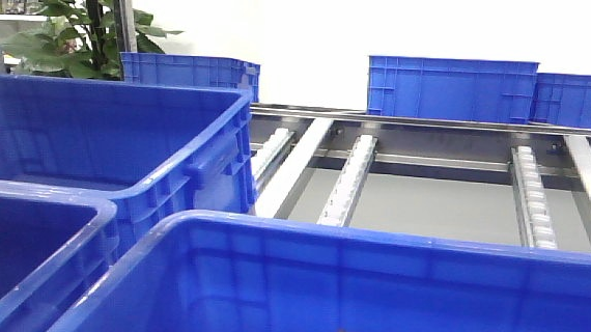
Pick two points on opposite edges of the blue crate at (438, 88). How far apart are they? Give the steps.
Real size ≈ 41.8 cm
Edge pixels: (369, 86), (532, 93)
Size in pixels = √((532 − 369)² + (93 − 86)²) = 163 px
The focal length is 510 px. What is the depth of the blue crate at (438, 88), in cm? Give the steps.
Distance from the camera = focal length × real size / size in pixels = 510 × 41.8 / 163 = 130.8 cm
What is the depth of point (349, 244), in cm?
39.2
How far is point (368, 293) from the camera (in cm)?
41.2
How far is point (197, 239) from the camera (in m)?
0.423
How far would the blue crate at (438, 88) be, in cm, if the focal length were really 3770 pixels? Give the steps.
Distance from the camera = focal length × real size / size in pixels = 3770 × 41.8 / 163 = 966.8 cm
